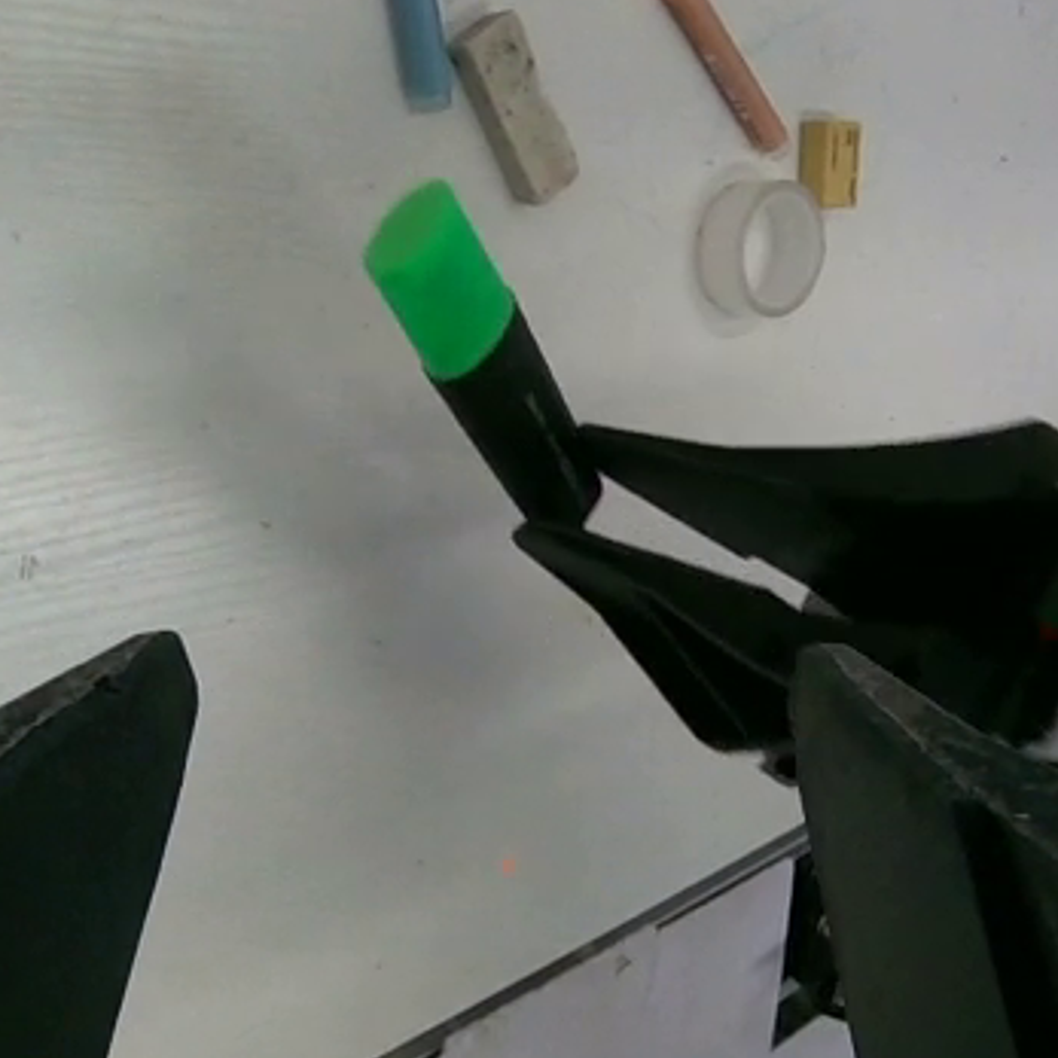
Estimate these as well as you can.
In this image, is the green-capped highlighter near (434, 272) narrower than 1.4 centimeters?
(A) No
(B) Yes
A
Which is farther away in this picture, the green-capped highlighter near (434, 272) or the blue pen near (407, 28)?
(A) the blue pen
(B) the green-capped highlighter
A
